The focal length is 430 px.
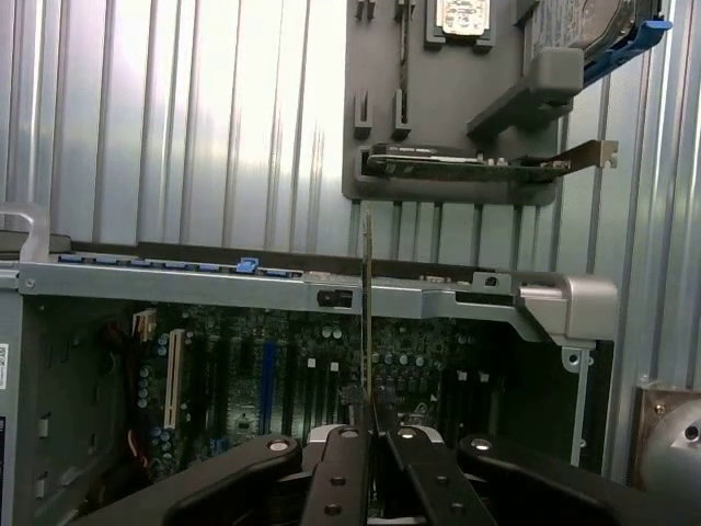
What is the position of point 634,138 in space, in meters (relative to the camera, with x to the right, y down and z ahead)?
(0.288, -0.131, 0.431)

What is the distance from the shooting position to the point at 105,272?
235 millimetres

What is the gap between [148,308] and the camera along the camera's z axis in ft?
1.257

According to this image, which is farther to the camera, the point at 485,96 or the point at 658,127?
the point at 658,127

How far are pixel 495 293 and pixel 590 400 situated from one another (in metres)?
0.085

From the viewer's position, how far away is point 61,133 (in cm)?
39.1

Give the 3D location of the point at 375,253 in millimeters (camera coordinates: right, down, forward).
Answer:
(25, -14, 412)

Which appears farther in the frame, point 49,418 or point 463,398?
point 463,398

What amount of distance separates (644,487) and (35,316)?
546 mm

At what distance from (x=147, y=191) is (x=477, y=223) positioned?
1.030 ft

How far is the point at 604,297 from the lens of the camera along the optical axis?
0.836ft

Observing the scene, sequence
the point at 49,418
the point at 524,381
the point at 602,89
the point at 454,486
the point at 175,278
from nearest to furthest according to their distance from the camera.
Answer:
the point at 454,486 → the point at 175,278 → the point at 49,418 → the point at 524,381 → the point at 602,89

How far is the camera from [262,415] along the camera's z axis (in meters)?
0.389

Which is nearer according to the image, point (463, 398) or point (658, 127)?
point (463, 398)

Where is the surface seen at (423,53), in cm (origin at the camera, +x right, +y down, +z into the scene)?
(6.9, -20.2, 40.2)

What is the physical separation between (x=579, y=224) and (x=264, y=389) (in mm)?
346

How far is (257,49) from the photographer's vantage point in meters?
0.401

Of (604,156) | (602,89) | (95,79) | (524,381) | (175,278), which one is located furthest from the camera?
(602,89)

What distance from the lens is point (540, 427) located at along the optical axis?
0.307 metres

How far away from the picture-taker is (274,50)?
40.2 centimetres

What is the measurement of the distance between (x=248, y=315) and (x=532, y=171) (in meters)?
0.271

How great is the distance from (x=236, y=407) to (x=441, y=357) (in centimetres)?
19.4

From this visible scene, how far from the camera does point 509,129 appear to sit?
0.409 metres
